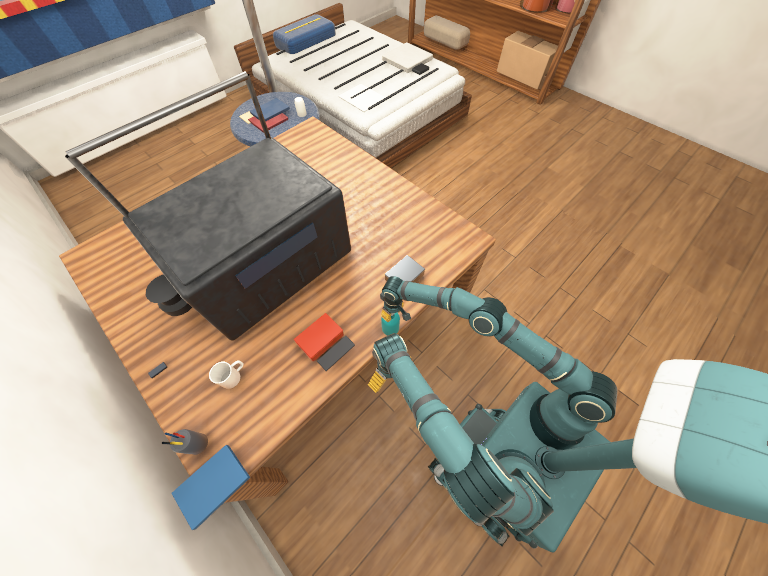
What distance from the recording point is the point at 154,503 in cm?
120.4

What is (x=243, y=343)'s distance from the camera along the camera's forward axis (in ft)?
4.795

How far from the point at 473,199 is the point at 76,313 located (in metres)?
2.882

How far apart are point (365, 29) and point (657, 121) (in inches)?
125.95

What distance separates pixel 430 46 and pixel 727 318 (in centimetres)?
421.7

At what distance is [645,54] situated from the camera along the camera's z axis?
3148 mm

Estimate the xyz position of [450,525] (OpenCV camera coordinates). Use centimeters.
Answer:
(35.1, 125.5, 173.9)

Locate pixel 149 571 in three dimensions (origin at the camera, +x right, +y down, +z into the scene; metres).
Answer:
(-0.687, 0.830, 0.964)

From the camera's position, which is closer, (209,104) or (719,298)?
(719,298)

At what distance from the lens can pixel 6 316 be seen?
4.161 feet

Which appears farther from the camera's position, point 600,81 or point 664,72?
point 600,81

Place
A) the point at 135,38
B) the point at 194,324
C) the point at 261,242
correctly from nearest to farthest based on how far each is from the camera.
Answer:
the point at 261,242, the point at 194,324, the point at 135,38

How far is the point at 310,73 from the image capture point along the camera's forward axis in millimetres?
3083

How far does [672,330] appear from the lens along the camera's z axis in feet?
7.470

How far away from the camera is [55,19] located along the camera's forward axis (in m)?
2.443

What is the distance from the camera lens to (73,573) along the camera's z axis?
2.540 feet

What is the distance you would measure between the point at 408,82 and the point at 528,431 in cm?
303.0

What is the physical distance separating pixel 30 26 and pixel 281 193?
2.837 metres

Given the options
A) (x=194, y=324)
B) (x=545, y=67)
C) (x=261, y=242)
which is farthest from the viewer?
(x=545, y=67)

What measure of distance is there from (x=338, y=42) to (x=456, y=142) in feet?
5.236

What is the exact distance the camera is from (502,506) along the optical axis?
0.543 m

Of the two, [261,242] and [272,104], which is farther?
[272,104]

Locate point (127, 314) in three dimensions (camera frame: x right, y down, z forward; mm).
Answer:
(-1202, 124, 1541)
